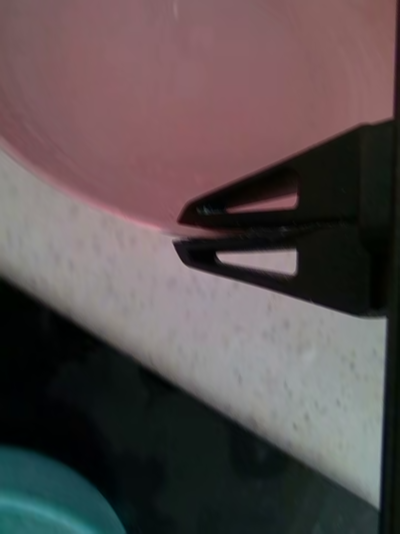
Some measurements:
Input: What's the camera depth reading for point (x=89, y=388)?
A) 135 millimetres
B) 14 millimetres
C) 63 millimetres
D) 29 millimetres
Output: A
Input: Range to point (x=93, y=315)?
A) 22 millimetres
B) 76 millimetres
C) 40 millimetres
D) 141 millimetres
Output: D
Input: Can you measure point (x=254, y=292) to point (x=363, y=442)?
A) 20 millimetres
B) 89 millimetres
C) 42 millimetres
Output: B
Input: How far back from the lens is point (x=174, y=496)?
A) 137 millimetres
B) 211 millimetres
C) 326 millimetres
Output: A
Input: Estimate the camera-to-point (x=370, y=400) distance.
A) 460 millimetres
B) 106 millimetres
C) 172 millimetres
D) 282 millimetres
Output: C
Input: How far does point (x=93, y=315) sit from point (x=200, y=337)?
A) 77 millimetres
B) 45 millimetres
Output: B
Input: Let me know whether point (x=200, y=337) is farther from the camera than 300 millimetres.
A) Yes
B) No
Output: B
